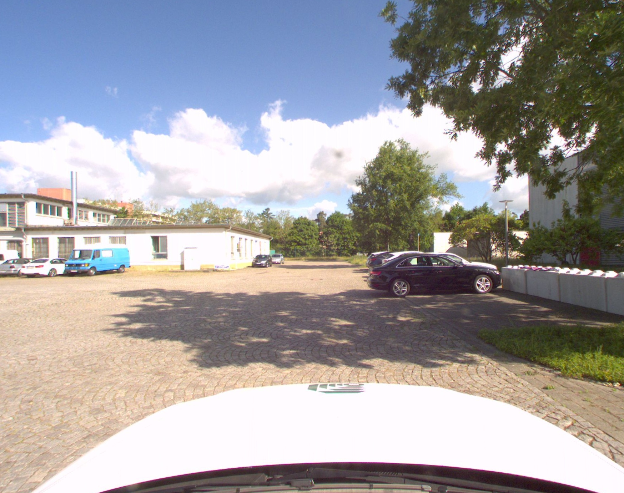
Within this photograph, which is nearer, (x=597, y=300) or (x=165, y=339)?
(x=165, y=339)

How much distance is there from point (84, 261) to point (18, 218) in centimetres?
1384

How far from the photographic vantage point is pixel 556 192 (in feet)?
22.2

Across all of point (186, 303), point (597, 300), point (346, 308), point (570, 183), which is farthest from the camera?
point (186, 303)

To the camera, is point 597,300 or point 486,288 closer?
point 597,300

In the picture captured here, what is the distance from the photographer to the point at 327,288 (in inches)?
631

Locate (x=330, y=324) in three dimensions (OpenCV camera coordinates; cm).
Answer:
(44, 173, 773)

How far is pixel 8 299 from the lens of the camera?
14.2 metres

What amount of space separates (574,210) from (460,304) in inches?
149

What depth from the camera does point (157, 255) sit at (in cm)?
3314

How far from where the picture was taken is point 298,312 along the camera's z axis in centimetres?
962

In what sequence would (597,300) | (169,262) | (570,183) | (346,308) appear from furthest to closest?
(169,262), (346,308), (597,300), (570,183)

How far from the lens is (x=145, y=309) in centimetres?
1176

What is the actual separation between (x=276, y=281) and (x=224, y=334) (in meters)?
14.2

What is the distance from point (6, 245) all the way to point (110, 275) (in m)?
13.3

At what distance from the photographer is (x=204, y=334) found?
737 centimetres

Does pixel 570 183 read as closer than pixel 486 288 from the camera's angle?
Yes

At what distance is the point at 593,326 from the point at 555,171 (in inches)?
120

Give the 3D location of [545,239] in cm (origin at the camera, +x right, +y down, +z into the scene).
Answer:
(1248, -35, 1777)

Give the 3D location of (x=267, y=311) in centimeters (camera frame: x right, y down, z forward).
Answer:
(-123, 186, 999)

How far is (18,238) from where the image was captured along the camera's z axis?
34.4 m

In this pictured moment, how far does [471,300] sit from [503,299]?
0.93 m

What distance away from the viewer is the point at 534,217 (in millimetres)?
28468
